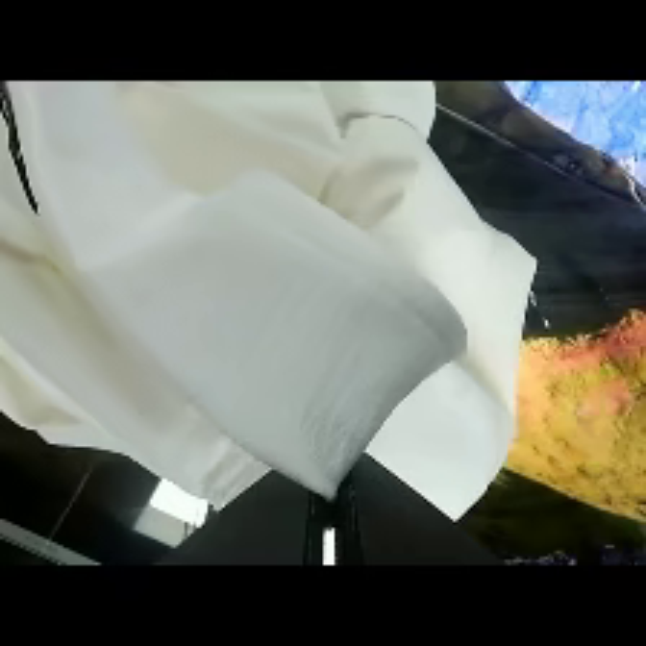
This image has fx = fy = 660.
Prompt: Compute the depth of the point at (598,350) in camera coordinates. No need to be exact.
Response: 18 in

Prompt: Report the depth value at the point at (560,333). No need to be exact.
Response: 18 in

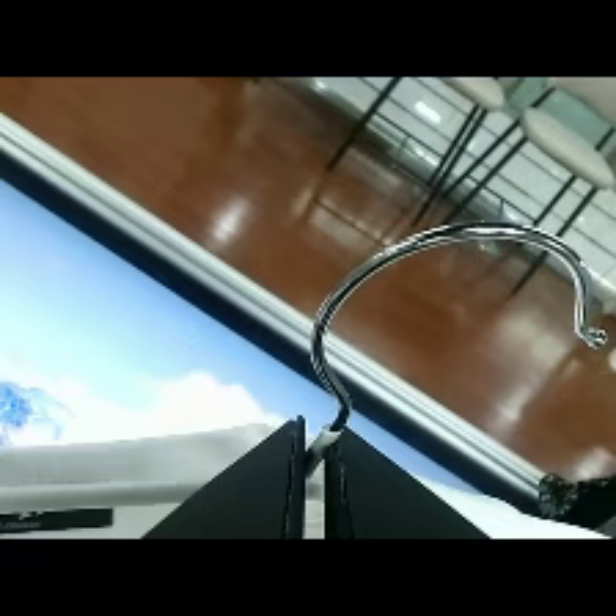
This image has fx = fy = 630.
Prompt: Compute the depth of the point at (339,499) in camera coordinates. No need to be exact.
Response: 5 in

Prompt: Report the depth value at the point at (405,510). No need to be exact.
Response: 5 in

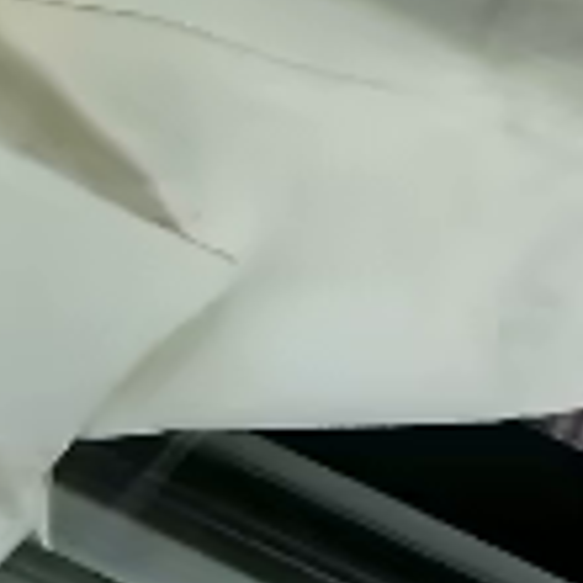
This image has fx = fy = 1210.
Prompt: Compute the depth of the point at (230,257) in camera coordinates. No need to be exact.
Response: 11 in

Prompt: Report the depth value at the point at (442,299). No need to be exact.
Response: 10 in

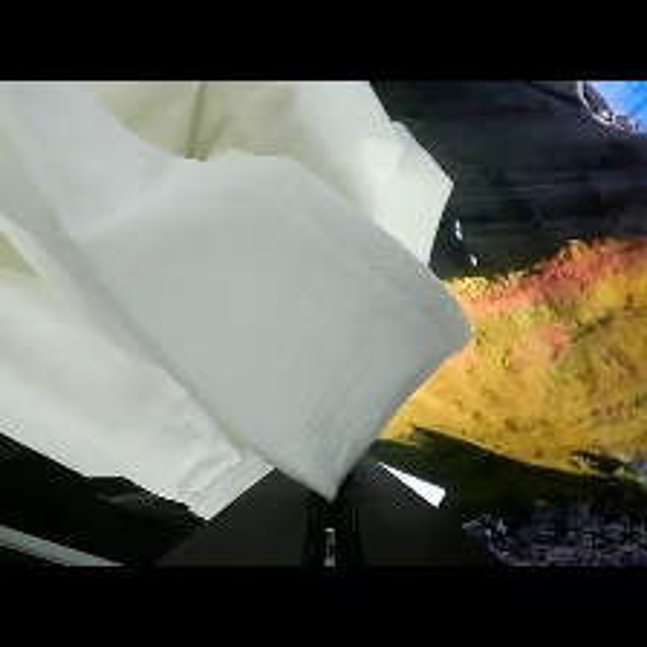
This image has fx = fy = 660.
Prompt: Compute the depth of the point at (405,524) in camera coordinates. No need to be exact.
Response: 5 in

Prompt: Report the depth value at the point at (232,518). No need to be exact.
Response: 5 in

